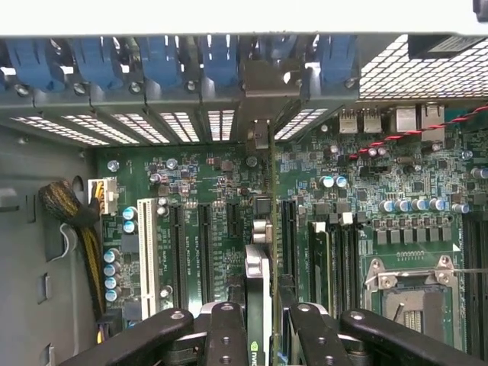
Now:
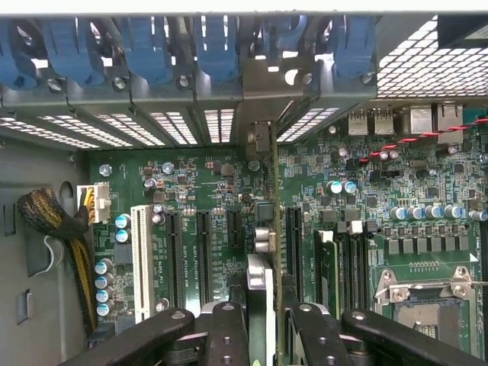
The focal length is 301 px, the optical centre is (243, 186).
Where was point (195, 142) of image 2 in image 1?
[197, 139]
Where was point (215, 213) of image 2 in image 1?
[215, 205]
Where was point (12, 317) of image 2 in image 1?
[34, 297]
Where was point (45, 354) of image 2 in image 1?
[61, 333]
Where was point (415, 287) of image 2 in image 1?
[402, 275]
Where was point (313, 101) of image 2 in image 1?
[303, 103]
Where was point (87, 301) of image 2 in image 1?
[96, 287]
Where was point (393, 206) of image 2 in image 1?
[381, 199]
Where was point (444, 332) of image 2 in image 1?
[428, 317]
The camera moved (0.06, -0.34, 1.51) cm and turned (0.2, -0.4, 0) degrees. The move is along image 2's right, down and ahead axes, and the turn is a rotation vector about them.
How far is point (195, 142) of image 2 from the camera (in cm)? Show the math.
Same point in image 1: (197, 139)
Lens distortion: small
Without the rotation = (197, 139) rotated by (-0.2, 0.4, 0) degrees = (199, 140)
Parallax in x = 199 - 195 = 4 px, too small to triangulate
Estimated depth ≈ 18.4 cm
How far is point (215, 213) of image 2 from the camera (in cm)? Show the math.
Same point in image 1: (215, 205)
Lens distortion: small
Without the rotation = (215, 205) rotated by (-0.2, 0.4, 0) degrees = (217, 206)
Parallax in y = 206 - 213 = -7 px, too small to triangulate
Estimated depth ≈ 20.5 cm
